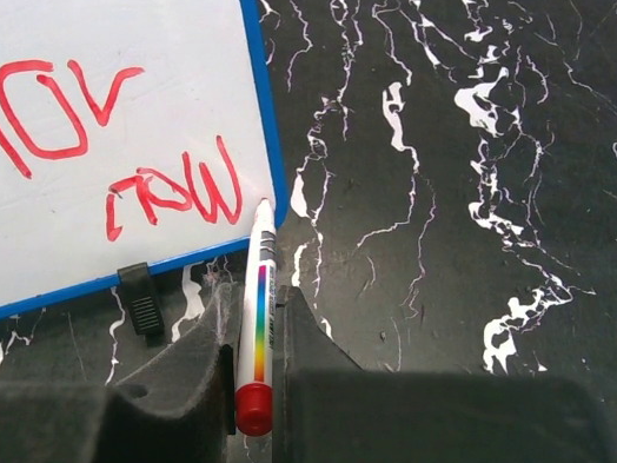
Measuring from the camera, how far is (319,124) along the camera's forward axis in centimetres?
30.2

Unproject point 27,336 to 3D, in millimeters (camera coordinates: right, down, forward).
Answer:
(-132, 49, 233)

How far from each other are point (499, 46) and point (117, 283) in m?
0.284

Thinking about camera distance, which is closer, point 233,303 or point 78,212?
point 233,303

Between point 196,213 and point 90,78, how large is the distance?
6.9cm

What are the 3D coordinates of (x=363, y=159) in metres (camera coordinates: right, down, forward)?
(0.031, -0.041, 0.294)

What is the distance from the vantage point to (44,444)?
0.099 ft

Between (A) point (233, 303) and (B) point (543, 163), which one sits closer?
(A) point (233, 303)

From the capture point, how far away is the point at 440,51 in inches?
13.28

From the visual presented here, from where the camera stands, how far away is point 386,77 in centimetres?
32.3

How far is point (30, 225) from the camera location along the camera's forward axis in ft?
0.661

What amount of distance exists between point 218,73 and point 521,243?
182mm

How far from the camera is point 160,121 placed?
20.0 cm

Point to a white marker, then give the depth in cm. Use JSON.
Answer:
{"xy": [259, 291], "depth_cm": 13.3}

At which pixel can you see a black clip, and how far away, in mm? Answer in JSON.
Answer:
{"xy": [140, 301], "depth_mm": 218}

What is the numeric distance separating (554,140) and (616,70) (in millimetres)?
82

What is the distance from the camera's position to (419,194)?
0.286 meters

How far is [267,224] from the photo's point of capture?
204mm

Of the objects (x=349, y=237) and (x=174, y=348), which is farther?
(x=349, y=237)

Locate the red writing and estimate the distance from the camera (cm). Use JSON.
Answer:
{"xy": [7, 104], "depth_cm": 18.0}
